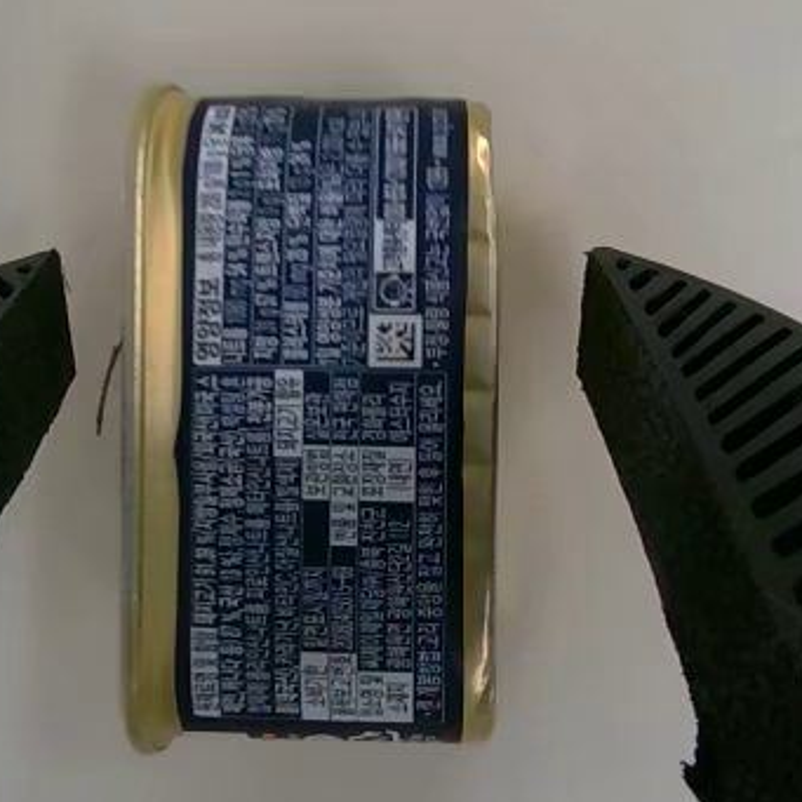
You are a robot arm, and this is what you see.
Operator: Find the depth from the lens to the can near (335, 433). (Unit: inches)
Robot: 5.2
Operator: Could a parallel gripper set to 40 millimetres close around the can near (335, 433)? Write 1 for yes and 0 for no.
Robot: 0
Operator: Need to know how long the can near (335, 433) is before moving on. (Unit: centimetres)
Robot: 9.3
